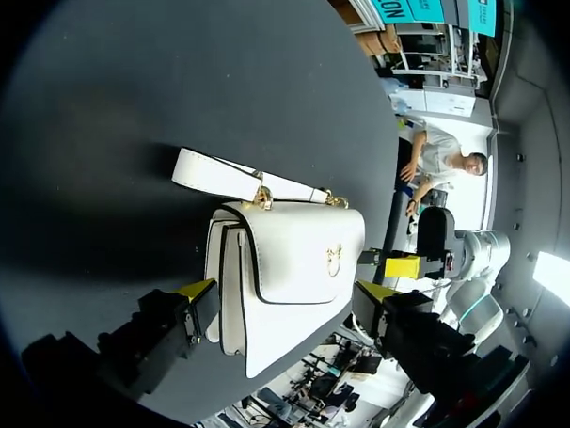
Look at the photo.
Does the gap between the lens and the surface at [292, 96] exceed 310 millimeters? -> No.
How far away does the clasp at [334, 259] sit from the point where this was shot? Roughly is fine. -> 182 millimeters.
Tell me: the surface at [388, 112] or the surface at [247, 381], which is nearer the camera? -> The surface at [247, 381].
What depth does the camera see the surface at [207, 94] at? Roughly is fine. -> 114 millimeters.
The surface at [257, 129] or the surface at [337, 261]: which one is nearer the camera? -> The surface at [257, 129].
